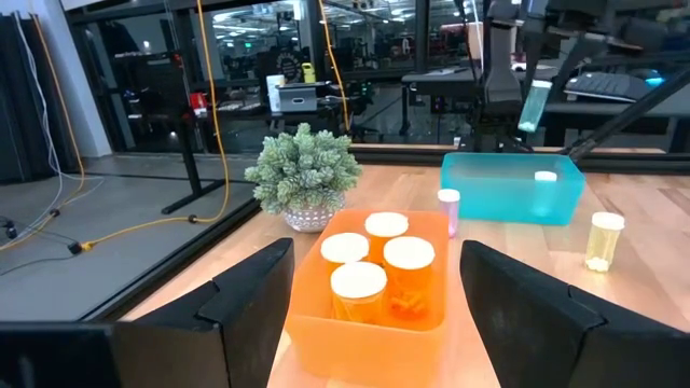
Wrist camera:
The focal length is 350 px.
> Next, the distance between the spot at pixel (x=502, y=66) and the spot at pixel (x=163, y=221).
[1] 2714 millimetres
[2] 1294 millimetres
[1]
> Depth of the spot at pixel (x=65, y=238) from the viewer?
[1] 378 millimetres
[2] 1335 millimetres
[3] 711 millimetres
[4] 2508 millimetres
[4]
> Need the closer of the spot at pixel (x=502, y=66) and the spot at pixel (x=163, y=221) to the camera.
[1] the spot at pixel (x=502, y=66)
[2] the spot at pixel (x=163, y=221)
[1]
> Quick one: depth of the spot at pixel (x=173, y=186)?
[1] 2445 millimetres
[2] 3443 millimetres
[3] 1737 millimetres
[2]
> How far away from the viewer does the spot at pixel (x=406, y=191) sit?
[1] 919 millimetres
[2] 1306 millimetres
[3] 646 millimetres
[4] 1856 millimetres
[3]
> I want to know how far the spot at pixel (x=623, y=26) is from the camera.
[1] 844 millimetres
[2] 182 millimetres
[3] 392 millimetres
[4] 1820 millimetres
[3]
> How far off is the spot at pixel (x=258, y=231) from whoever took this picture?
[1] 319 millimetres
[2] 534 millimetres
[2]
